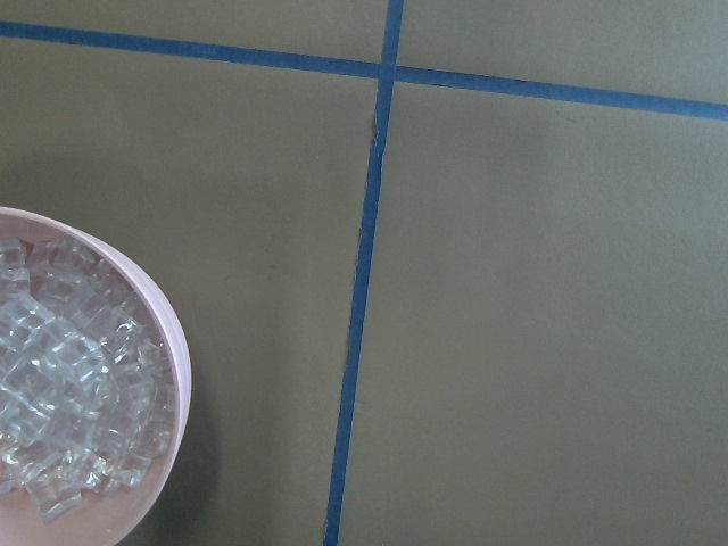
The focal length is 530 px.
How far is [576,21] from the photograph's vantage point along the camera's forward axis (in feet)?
1.146

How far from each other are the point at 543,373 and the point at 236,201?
0.244 meters

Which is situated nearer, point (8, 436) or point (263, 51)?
point (8, 436)

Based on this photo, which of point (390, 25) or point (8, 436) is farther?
point (390, 25)

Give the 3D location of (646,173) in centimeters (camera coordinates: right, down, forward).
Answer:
(19.0, -6.6, 35.6)

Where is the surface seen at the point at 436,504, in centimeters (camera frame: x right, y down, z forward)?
(5.0, 16.6, 37.4)

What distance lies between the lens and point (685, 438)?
369mm

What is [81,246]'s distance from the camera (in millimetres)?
315

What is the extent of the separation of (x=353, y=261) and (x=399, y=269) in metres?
0.033

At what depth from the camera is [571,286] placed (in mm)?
362

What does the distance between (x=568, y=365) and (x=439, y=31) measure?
0.801 ft

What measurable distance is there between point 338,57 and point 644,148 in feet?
0.706

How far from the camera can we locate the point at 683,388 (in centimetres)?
36.6

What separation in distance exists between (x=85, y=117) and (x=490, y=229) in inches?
11.28

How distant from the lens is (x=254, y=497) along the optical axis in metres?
0.375

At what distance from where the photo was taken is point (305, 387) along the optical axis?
369mm

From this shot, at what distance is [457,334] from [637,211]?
0.487 feet

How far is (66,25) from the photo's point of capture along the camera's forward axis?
0.354 m

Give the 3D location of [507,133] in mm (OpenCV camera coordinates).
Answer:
(96, -93, 355)

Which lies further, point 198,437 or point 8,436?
point 198,437

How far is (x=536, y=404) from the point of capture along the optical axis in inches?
14.49
